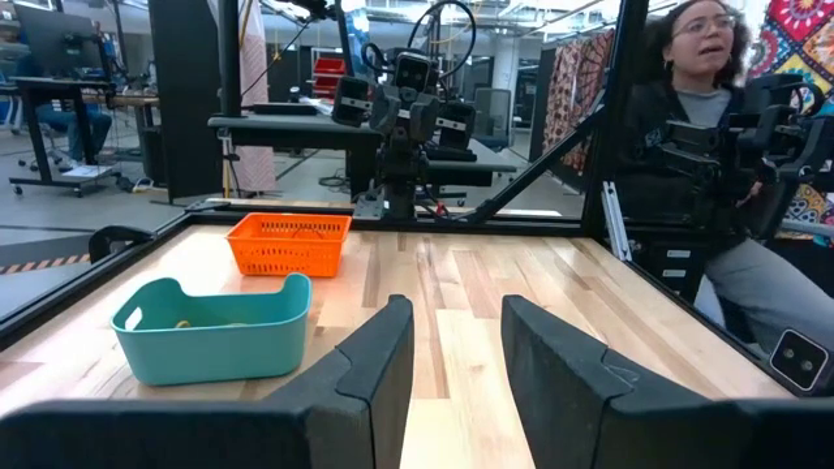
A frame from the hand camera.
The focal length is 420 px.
- what's the in-plane offset to the smooth teal basket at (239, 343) from the tool tip's line
Measure in cm. Digits only. Count right and down as positive.
= (-15.5, 13.6)
- Find the distance between the smooth teal basket and the camera. Measure in cm. Digits only.
= 33.3
